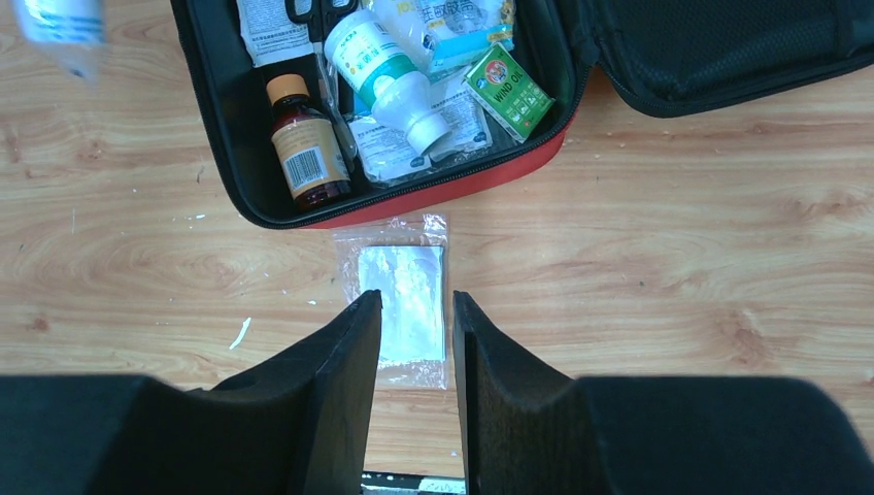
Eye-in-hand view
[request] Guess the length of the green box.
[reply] 2.3 inches
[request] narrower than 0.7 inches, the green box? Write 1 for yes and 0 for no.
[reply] 0
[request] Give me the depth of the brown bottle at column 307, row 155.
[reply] 12.1 inches
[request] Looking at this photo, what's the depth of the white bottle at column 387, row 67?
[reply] 11.3 inches
